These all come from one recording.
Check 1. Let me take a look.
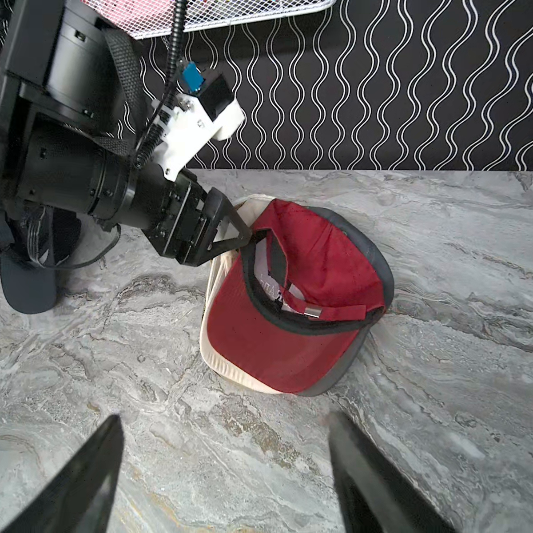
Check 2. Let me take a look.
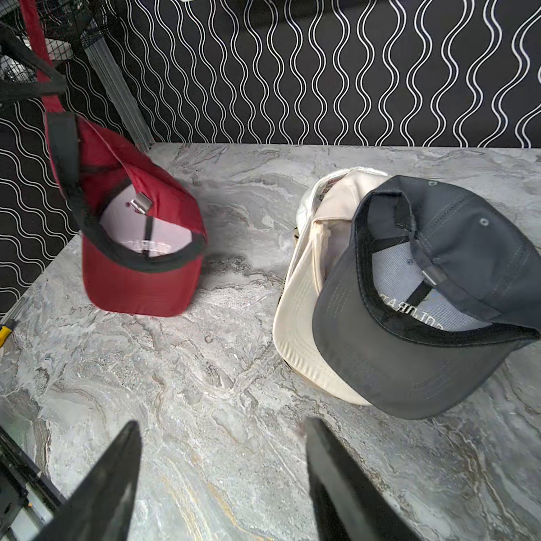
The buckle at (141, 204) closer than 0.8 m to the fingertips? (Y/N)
Y.
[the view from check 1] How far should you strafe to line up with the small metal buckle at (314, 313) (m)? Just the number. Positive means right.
+0.110
